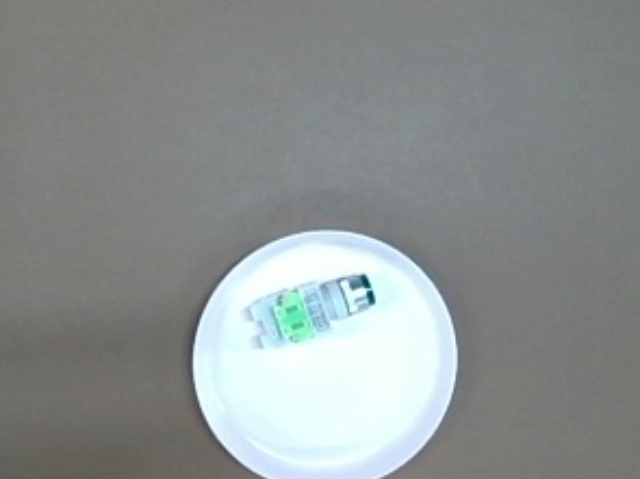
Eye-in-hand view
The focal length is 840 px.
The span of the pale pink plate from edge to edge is 7.3 inches.
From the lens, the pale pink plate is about 23.9 inches away.
